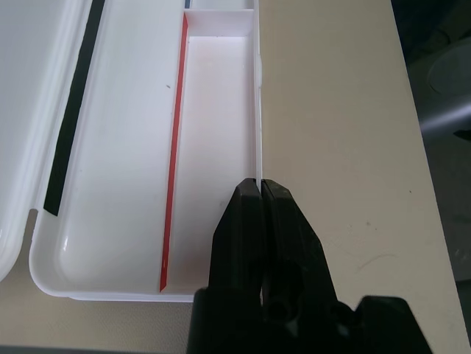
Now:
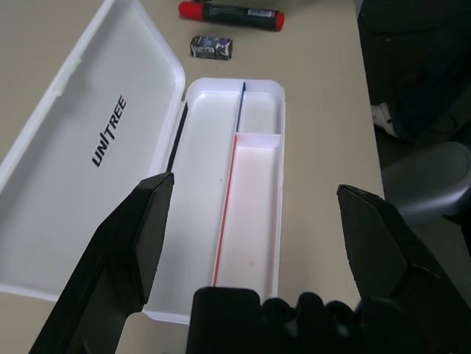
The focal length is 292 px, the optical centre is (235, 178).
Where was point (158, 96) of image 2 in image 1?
out of view
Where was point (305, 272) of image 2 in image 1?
[304, 206]
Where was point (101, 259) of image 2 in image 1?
on the gripper
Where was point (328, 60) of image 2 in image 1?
out of view
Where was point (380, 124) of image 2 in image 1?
hidden
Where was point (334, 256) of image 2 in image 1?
[344, 178]
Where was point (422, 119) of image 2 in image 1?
[411, 36]
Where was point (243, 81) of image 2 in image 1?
out of view
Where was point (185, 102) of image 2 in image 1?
out of view
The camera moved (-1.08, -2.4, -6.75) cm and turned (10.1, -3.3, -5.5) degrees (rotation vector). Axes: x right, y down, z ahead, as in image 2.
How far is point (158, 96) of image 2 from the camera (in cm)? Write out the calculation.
Match in image 1: out of view, so can't triangulate
Depth: about 23.3 cm
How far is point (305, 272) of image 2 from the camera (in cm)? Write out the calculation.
Match in image 1: (304, 206)
Lens distortion: small
Without the rotation = (304, 206) rotated by (-10.1, 3.3, 5.5) degrees = (319, 268)
Parallax in x = 319 - 305 = 14 px
Pixels from centre = 319 - 235 = 84 px
Depth = (focal length * move right - pixels from centre * move ahead) / parallax = (292 * (-1.08) - 84 * (-6.75)) / 14 = (-315.36 - (-567)) / 14 = 251.64 / 14 = 18.0 cm
